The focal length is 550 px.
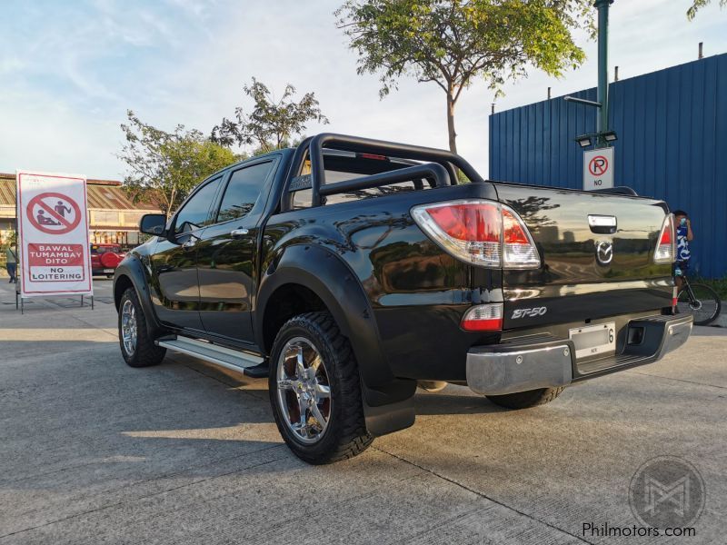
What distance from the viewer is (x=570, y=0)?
1470cm

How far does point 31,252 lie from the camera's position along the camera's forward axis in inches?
434

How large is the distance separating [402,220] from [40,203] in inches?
430

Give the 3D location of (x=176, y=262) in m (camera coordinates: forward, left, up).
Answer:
(4.66, 1.58, 0.09)

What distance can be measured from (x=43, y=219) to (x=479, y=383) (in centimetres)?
1144

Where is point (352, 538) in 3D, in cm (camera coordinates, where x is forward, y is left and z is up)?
(218, 5, -106)

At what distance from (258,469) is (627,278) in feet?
7.20

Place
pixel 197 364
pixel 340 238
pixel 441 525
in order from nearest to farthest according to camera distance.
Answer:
pixel 441 525, pixel 340 238, pixel 197 364

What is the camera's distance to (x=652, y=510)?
7.79ft

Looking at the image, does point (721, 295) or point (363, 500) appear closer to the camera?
point (363, 500)

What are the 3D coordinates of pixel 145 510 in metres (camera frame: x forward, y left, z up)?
(2.44, 0.97, -1.06)

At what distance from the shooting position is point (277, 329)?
3582mm

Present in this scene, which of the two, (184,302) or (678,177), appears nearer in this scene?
(184,302)

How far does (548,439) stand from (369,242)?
1.68 m

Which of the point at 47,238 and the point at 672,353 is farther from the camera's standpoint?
the point at 47,238

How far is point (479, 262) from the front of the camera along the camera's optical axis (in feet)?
7.60

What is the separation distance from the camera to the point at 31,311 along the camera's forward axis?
37.7ft

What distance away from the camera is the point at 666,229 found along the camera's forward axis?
3.21 m

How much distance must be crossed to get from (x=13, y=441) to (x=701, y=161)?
1199 cm

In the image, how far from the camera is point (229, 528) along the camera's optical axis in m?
2.28

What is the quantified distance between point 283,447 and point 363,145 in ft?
6.93

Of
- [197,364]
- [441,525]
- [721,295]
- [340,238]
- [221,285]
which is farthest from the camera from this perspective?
[721,295]

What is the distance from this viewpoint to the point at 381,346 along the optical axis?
8.52 feet
